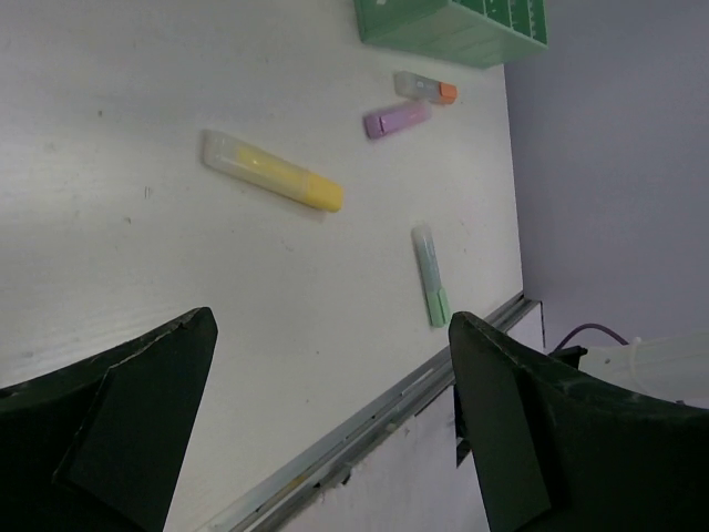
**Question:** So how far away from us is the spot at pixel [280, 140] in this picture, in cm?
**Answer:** About 31.9 centimeters.

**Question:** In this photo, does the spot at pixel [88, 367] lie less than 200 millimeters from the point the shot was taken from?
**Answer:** Yep.

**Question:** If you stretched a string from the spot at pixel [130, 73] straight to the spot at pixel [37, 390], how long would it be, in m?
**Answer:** About 0.210 meters.

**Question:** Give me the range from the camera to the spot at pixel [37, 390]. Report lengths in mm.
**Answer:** About 77 millimeters.

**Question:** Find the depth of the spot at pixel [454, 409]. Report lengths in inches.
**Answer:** About 21.2 inches.

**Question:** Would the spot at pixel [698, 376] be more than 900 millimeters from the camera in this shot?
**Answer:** Nope.

